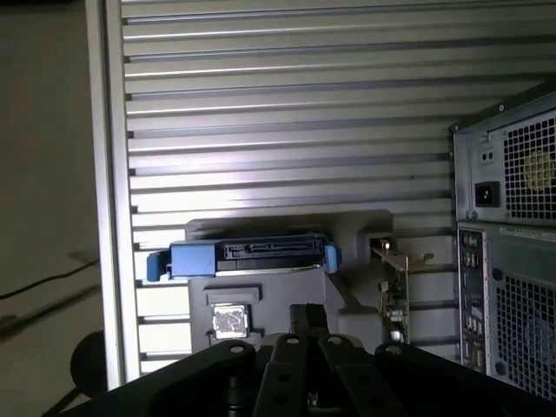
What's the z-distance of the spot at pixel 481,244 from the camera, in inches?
12 inches
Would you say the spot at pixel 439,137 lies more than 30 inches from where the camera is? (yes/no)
No
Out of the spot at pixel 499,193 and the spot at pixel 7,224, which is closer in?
The spot at pixel 499,193
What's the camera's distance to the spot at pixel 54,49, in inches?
47 inches
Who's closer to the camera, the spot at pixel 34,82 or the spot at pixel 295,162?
The spot at pixel 295,162
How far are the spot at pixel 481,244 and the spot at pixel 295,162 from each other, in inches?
8 inches
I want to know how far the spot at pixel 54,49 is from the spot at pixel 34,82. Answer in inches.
5 inches
